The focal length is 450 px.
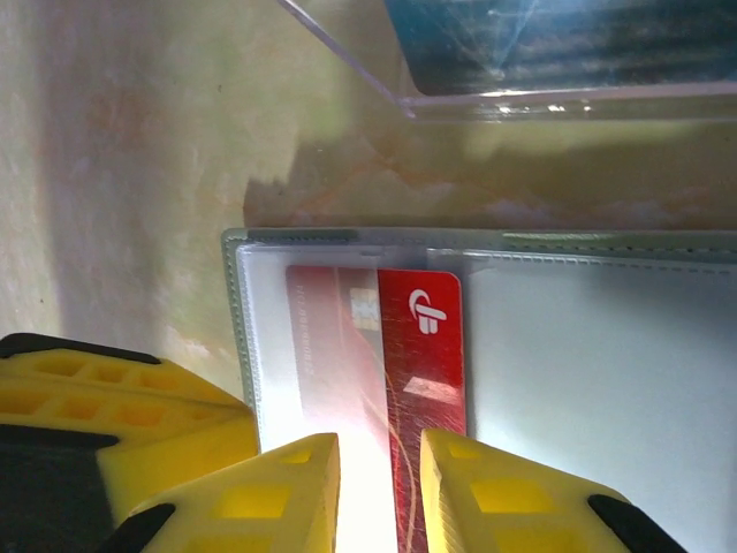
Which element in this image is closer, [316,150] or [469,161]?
[469,161]

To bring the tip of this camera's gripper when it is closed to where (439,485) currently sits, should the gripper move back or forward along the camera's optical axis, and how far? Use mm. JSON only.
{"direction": "back", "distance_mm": 23}

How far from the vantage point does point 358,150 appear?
120 mm

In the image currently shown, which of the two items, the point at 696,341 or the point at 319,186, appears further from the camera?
the point at 319,186

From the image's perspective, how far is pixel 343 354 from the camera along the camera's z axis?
129mm

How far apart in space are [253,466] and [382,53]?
0.096m

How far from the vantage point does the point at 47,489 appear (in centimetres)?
8.5

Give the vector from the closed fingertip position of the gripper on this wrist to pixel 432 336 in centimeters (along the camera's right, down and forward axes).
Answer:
(1.3, -2.2, 1.6)

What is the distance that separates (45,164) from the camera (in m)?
0.263

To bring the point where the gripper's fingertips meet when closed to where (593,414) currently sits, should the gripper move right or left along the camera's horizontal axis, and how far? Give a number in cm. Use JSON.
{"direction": "right", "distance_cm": 4.2}

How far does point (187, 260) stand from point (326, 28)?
11.1cm

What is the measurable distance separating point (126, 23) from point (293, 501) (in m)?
0.195

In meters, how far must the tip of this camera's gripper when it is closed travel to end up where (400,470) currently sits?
0.036

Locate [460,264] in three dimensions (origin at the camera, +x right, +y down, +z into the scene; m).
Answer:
(0.020, -0.003, 0.101)

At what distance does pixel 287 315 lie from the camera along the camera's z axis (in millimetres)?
143

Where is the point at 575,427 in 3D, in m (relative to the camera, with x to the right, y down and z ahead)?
(0.042, 0.031, 0.091)

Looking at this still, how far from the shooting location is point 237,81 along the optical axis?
144mm

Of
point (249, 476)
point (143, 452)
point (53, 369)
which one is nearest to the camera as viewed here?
point (249, 476)

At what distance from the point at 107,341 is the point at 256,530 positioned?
0.806ft

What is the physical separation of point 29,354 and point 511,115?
5.18 inches

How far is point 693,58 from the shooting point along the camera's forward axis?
6.8 centimetres

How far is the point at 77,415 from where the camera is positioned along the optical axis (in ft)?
0.321

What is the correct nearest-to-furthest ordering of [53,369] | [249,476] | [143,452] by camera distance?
[249,476] → [143,452] → [53,369]

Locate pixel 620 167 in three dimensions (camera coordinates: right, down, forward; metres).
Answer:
(0.047, -0.021, 0.083)

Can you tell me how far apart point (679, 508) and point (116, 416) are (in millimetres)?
117

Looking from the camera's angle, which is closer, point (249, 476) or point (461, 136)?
point (249, 476)

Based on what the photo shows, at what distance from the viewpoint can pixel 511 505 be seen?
2.81 inches
